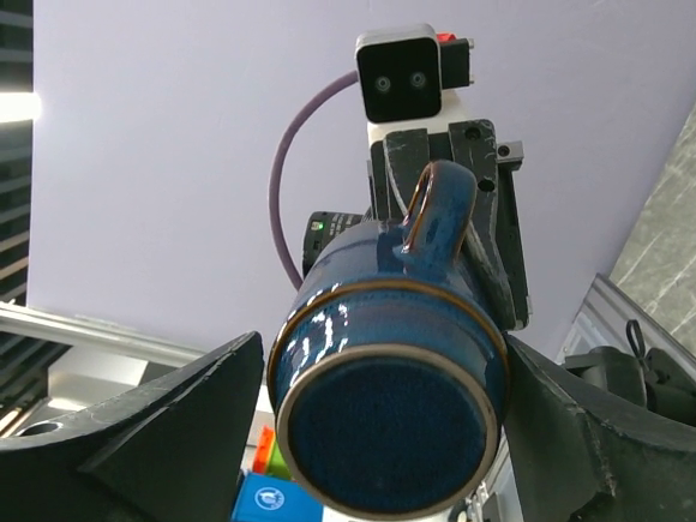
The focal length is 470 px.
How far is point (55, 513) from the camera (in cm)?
6.1
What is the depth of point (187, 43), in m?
0.600
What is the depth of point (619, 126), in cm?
65.4
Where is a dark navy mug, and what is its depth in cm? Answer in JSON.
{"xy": [388, 371], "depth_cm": 9.9}
